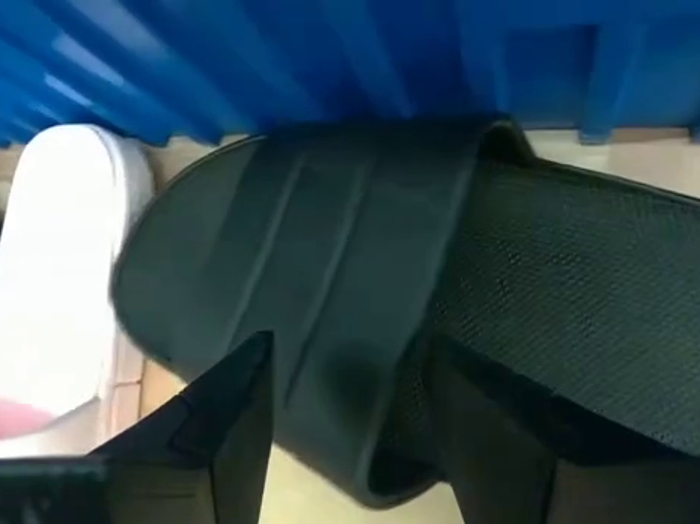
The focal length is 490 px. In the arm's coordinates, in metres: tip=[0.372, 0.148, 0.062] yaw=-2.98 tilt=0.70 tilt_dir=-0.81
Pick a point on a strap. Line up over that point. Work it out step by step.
Strap: at (360, 286)
Where the gripper would land: (372, 351)
Offset right in the picture ≈ -0.004 m
Offset up in the picture ≈ 0.016 m
Picture right, in the arm's axes = (cos(yaw), sin(yaw)) = (cos(-2.98), sin(-2.98)) = (-0.987, -0.161)
Picture up, in the arm's axes = (-sin(yaw), cos(yaw)) = (0.161, -0.987)
Move = offset right * picture right + offset up * picture up = -0.004 * (-0.987, -0.161) + 0.016 * (0.161, -0.987) = (0.007, -0.015) m
Target = tip + move = (0.372, 0.148) + (0.007, -0.015) = (0.379, 0.133) m
Length of the move = sqrt(0.007^2 + (-0.015)^2) = 0.017 m
Lined up to begin with (within 0.02 m)? 0.017 < 0.02, so yes
